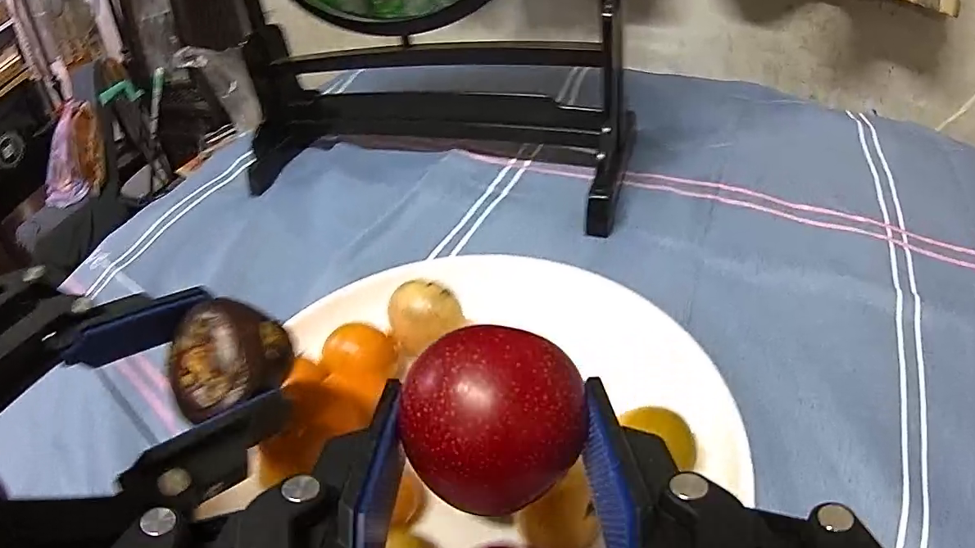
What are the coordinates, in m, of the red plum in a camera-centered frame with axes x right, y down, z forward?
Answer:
(-0.001, 0.029, 0.091)
